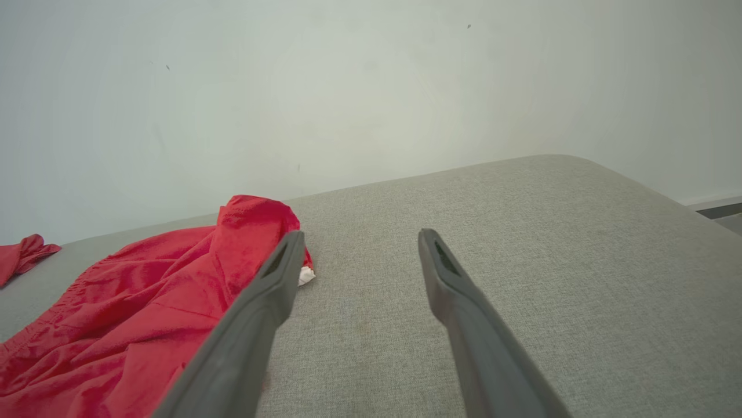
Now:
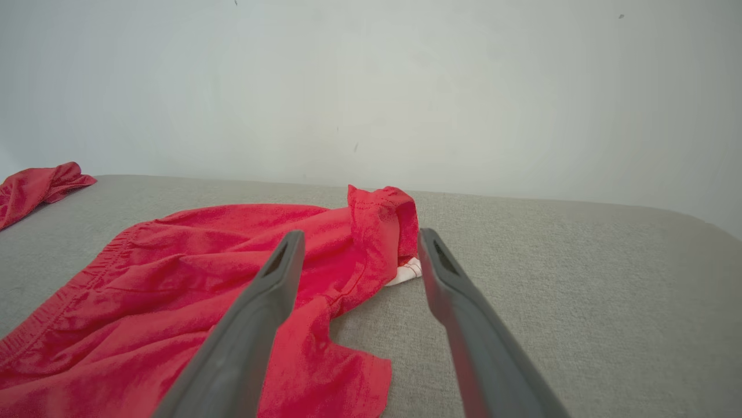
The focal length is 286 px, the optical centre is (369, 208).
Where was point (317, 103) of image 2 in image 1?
[257, 137]
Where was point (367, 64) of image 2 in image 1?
[292, 97]
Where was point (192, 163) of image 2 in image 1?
[149, 218]
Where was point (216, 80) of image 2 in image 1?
[161, 136]
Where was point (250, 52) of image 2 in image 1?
[189, 106]
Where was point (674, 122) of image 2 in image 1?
[532, 93]
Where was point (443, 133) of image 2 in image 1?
[367, 140]
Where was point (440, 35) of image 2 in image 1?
[344, 64]
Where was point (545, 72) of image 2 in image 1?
[429, 77]
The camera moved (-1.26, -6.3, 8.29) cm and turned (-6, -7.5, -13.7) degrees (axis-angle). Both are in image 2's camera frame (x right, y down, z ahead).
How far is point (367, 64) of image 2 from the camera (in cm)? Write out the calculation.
Match in image 1: (292, 97)
Lens distortion: small
With the camera's turn undone = (292, 97) rotated by (6, 7.5, 13.7) degrees = (360, 53)
Shift in y = 53 - 64 = -11 px
Pixels from centre = 53 - 208 = -155 px
Depth = (focal length * move down - pixels from centre * move ahead) / shift = (286 * (-6.3) - (-155) * 8.29) / (-11) = (-1801.8 - (-1284.95)) / (-11) = -516.85 / (-11) = 47.0 cm
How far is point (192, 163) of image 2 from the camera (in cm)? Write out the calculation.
Match in image 1: (149, 218)
Lens distortion: small
With the camera's turn undone = (149, 218) rotated by (6, 7.5, 13.7) degrees = (208, 144)
Shift in y = 144 - 163 = -19 px
Pixels from centre = 144 - 208 = -64 px
Depth = (focal length * move down - pixels from centre * move ahead) / shift = (286 * (-6.3) - (-64) * 8.29) / (-19) = (-1801.8 - (-530.56)) / (-19) = -1271.24 / (-19) = 66.9 cm
